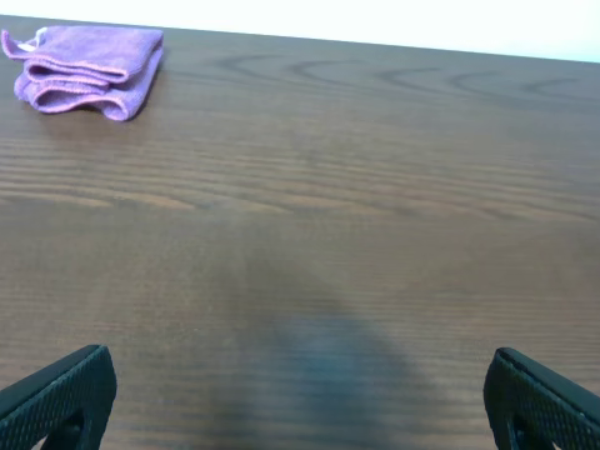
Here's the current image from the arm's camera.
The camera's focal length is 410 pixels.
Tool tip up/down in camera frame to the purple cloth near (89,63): up
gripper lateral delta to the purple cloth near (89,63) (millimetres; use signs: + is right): -189
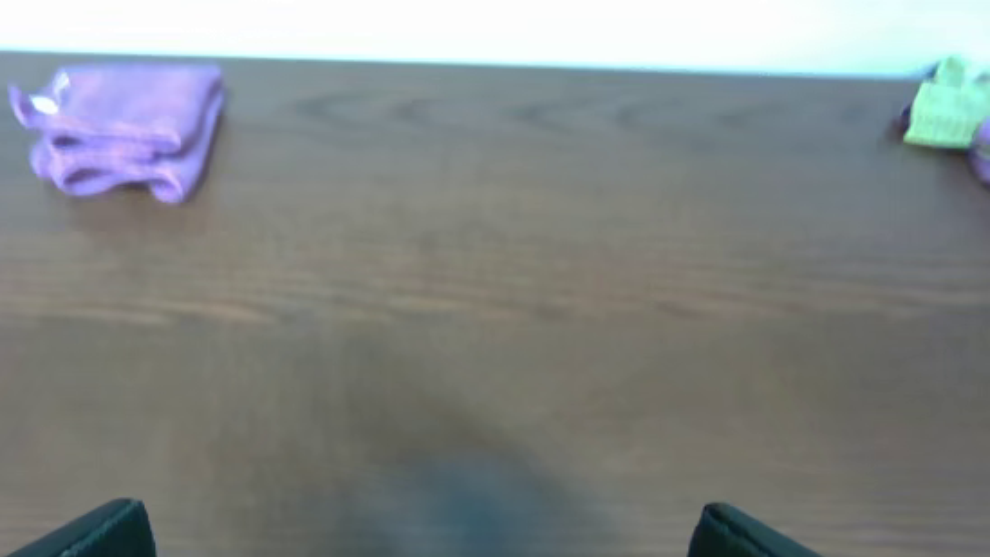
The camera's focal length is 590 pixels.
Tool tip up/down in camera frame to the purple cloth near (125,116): up
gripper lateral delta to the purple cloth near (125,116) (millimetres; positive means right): -206
